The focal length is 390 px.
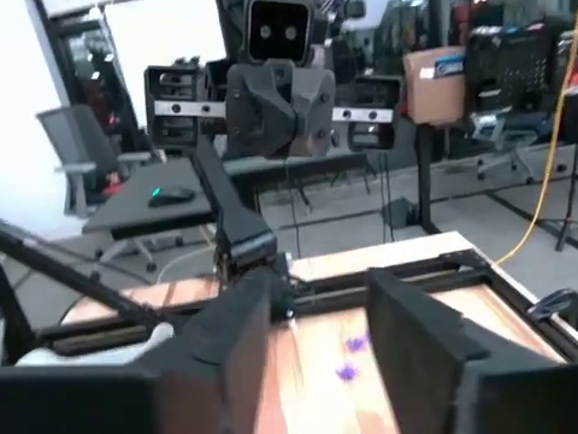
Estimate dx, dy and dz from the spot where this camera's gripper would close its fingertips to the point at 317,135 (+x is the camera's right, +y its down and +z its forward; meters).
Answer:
(0.010, -0.074, 0.160)

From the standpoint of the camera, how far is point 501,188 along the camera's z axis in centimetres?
308.4

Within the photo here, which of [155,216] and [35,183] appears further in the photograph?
[35,183]

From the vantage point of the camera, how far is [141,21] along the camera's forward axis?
2.755 m

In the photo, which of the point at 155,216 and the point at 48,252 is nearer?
the point at 48,252

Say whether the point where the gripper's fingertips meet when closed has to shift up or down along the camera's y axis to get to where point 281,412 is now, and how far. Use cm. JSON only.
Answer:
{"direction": "down", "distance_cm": 20.8}

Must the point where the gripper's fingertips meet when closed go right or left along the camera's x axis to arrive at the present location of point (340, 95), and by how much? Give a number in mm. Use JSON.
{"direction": "right", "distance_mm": 30}

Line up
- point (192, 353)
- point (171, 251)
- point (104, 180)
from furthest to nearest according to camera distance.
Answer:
point (171, 251)
point (104, 180)
point (192, 353)

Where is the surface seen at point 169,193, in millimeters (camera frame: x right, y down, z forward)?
(-317, -62, 1024)

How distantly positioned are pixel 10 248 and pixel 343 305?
1.594 ft

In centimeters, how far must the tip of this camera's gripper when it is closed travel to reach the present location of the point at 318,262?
65.3

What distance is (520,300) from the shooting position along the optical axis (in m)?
0.541

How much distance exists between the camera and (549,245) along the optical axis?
223.3cm

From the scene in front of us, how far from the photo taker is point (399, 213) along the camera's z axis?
2.764m

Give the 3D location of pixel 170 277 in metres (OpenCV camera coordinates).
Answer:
(-0.767, 0.392, 2.505)

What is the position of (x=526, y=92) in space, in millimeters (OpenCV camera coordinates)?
(1240, -651, 2029)

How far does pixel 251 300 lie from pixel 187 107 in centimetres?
22.4

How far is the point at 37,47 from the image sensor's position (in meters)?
3.080

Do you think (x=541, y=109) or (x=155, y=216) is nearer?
(x=155, y=216)

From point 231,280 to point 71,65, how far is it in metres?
3.430

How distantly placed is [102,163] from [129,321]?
2.321 m

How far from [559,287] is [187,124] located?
7.022ft

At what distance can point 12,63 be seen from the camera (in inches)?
113.93

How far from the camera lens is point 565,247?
86.04 inches

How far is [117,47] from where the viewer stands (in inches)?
109.52

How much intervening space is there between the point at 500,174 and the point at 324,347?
335.4cm

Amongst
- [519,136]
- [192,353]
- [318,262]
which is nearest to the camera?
[192,353]
